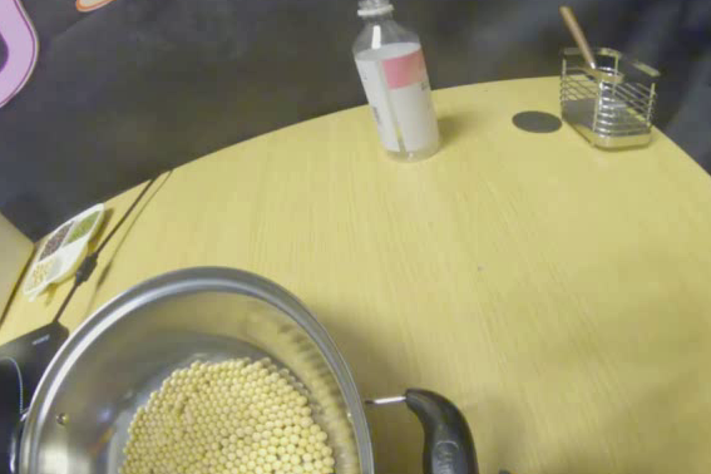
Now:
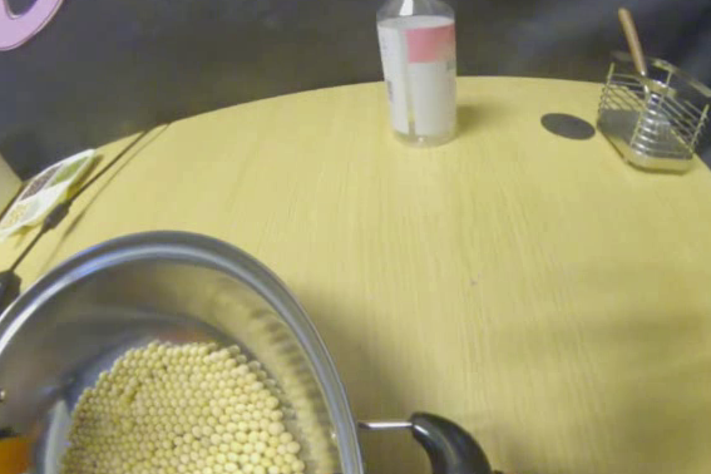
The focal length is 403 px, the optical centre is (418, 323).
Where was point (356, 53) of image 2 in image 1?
[334, 80]
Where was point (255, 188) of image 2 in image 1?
[270, 219]
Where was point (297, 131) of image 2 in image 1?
[296, 162]
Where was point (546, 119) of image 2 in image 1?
[516, 119]
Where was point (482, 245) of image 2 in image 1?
[481, 241]
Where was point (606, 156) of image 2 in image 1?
[575, 143]
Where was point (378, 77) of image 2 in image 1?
[361, 103]
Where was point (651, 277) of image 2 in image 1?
[634, 247]
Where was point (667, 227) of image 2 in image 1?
[642, 201]
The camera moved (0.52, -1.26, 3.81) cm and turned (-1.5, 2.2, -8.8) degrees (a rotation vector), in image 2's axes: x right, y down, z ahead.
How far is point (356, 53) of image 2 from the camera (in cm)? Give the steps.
In image 1: (334, 80)
Lens distortion: too large to triangulate
Depth by eye ≈ 37.4 cm
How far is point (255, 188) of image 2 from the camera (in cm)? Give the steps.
In image 1: (270, 219)
Lens distortion: too large to triangulate
Depth by eye ≈ 31.0 cm
